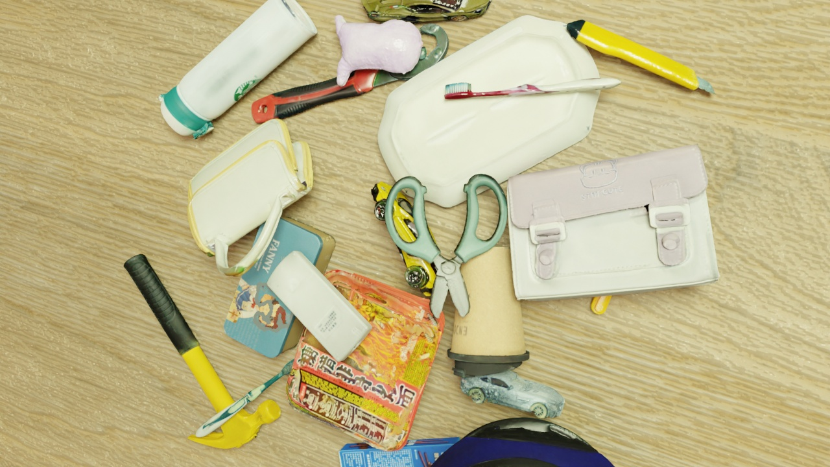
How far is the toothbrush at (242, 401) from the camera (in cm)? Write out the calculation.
Edges: (196, 437), (292, 364)
True size across the view ~ 15.6 cm
Apparent size = sqrt((292 - 196)**2 + (437 - 364)**2) = 121 px
Focal length ~ 600 px
Depth = focal length * true size / apparent size = 600 * 15.6 / 121 = 77.4 cm
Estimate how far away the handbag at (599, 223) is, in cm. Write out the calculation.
Edges: (508, 236), (709, 212)
True size across the view ~ 21.3 cm
Apparent size = sqrt((709 - 508)**2 + (236 - 212)**2) = 202 px
Depth = focal length * true size / apparent size = 600 * 21.3 / 202 = 63.3 cm
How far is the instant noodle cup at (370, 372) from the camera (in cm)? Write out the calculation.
Edges: (387, 284), (339, 428)
True size across the view ~ 18.4 cm
Apparent size = sqrt((387 - 339)**2 + (428 - 284)**2) = 152 px
Depth = focal length * true size / apparent size = 600 * 18.4 / 152 = 72.6 cm
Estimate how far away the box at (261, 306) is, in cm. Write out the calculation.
Edges: (302, 223), (253, 350)
True size across the view ~ 17.2 cm
Apparent size = sqrt((302 - 253)**2 + (350 - 223)**2) = 136 px
Depth = focal length * true size / apparent size = 600 * 17.2 / 136 = 75.9 cm
